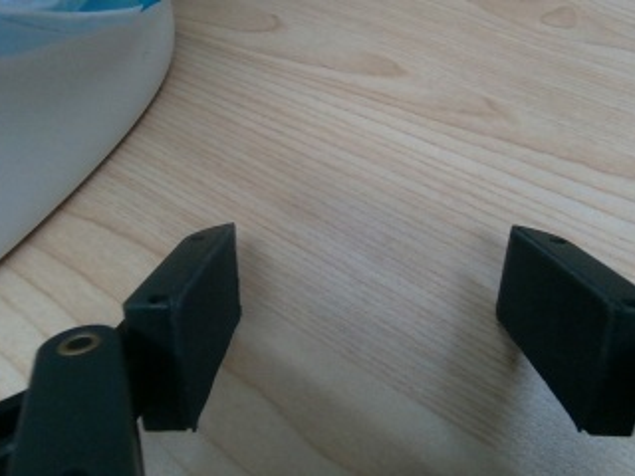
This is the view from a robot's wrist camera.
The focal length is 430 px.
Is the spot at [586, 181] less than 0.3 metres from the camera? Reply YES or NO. YES
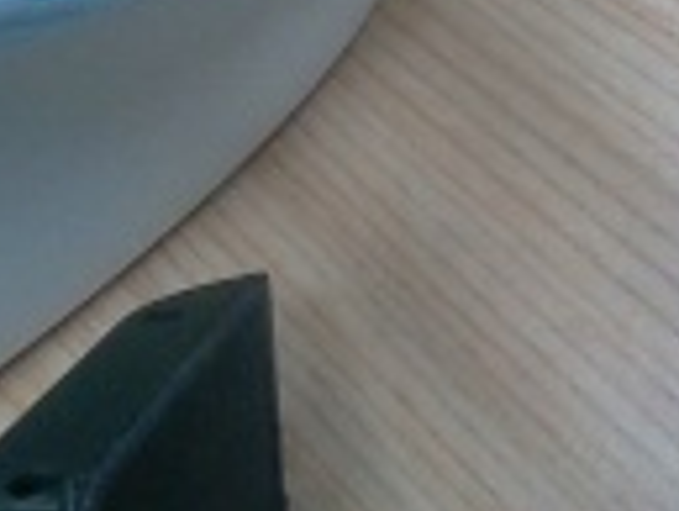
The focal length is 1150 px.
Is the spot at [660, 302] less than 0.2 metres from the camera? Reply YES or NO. YES
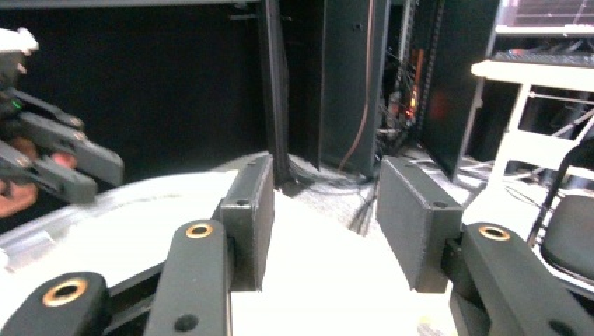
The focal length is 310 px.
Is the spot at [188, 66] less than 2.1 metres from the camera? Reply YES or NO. YES
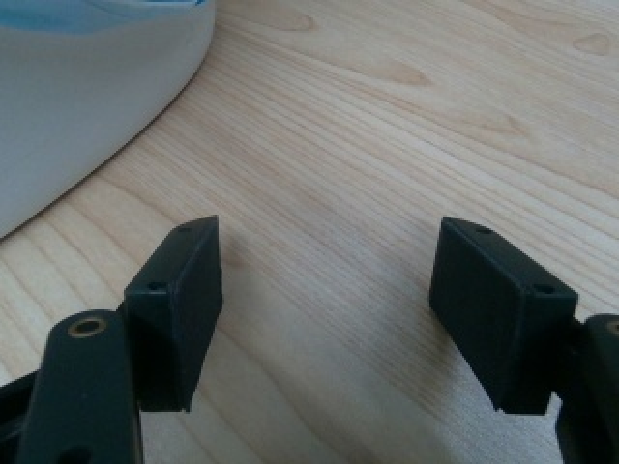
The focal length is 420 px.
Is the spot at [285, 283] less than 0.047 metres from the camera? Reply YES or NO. NO
